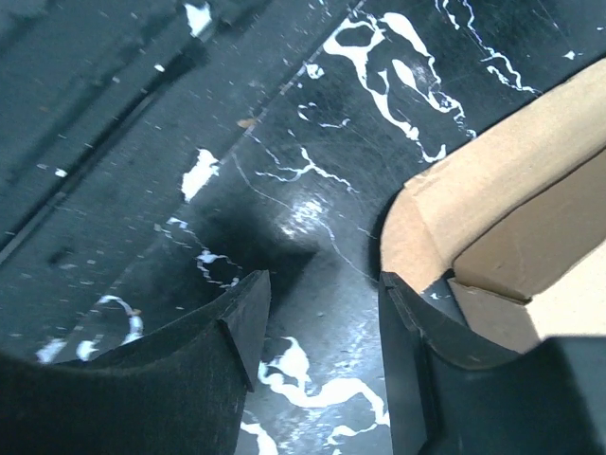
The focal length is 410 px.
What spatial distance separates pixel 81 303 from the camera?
17.9 cm

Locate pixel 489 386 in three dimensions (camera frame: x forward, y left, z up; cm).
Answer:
(4.3, -2.0, -1.7)

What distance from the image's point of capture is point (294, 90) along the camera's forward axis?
6.88 inches

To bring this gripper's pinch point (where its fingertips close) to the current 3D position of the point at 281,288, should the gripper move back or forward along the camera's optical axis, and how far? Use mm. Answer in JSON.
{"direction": "forward", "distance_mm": 31}

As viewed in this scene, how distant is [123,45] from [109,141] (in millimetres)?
37

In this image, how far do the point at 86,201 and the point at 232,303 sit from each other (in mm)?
99

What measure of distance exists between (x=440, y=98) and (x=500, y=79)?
0.036 metres

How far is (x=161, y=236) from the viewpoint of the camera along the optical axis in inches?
6.62

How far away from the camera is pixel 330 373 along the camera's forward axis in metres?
0.189

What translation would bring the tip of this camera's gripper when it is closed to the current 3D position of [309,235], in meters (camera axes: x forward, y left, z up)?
(0.032, 0.004, 0.016)

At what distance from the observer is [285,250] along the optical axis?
17.9 cm

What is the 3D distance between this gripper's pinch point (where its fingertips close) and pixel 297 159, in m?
0.056

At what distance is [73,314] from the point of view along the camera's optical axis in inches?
7.03

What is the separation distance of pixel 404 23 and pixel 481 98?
0.052 metres

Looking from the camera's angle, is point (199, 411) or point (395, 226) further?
point (395, 226)

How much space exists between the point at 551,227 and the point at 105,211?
0.632 ft

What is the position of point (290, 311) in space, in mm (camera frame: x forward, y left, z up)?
(182, 5, -37)

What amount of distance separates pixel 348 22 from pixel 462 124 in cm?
7.1

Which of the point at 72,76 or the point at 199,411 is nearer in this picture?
the point at 199,411

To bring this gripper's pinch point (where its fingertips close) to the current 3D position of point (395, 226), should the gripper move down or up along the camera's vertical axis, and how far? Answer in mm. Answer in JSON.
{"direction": "up", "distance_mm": 20}

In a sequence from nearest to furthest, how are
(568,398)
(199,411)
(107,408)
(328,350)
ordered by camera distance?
(568,398), (107,408), (199,411), (328,350)

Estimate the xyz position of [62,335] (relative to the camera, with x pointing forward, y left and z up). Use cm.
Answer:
(17.8, 9.8, -4.4)

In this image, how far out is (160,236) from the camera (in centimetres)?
16.8

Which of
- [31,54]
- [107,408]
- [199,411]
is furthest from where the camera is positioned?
[31,54]

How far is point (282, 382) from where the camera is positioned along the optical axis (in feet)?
0.603

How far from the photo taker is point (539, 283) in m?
0.150

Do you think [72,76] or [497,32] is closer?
[72,76]
